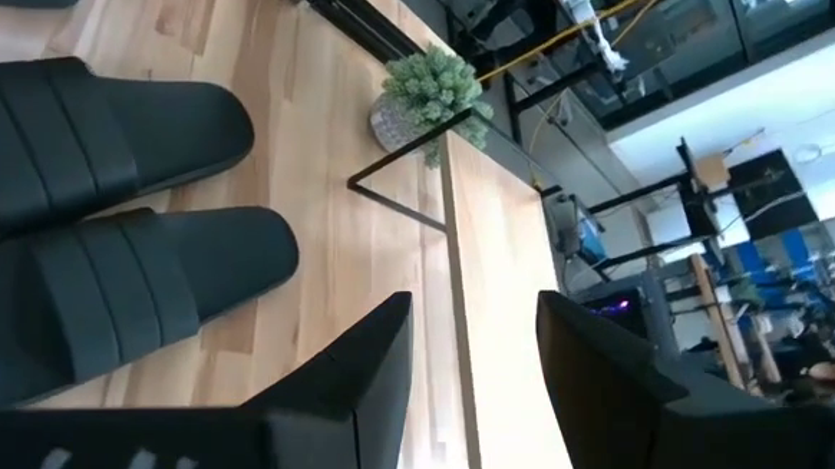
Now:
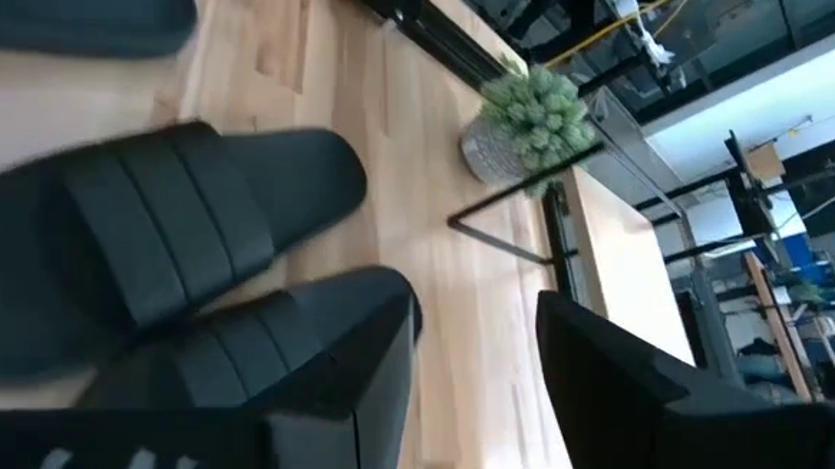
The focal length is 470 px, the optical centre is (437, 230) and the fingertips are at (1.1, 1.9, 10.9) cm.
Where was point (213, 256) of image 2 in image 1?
[76, 170]
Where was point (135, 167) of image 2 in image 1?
[7, 91]
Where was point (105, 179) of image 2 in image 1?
out of view
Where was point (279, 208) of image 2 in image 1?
[153, 145]
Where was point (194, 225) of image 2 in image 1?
[58, 142]
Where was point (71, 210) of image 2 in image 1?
out of view
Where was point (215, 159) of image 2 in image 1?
[88, 94]
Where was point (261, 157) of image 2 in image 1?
[139, 98]
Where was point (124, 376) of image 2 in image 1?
out of view
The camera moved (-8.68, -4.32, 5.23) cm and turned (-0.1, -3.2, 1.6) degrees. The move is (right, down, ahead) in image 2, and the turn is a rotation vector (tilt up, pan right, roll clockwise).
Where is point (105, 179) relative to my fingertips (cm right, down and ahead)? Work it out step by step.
Same point in image 1: out of view, so can't triangulate
Depth ≈ 21.0 cm
Right of the camera ≈ -15.1 cm
Down from the camera ≈ -2.3 cm
Offset = (right, down, depth) - fingertips = (-15.1, -2.3, 21.0) - (1.1, 1.9, 10.9) = (-16.2, -4.2, 10.1) cm
Between the fingers? no
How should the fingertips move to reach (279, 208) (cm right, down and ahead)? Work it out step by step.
Same point in image 1: (153, 145)
Lens distortion: small
With the camera's turn undone = (153, 145) rotated by (0.1, 3.2, -1.6) degrees = (185, 154)
Shift in x = 185 - 279 = -94 px
Pixels from centre = 185 - 437 = -252 px
Depth = (focal length × move right - pixels from centre × move ahead) / shift = (470 × (-8.68) - (-252) × 5.23) / (-94) = (-4079.6 - (-1317.96)) / (-94) = -2761.64 / (-94) = 29.4 cm
Right of the camera = (x - centre x) × depth / focal length = (279 - 437) × 29.4 / 470 = -9.9 cm
Down from the camera = (y - centre y) × depth / focal length = (208 - 230) × 29.4 / 470 = -1.4 cm
Offset = (right, down, depth) - fingertips = (-9.9, -1.4, 29.4) - (1.1, 1.9, 10.9) = (-11.0, -3.3, 18.5) cm
Between the fingers? no
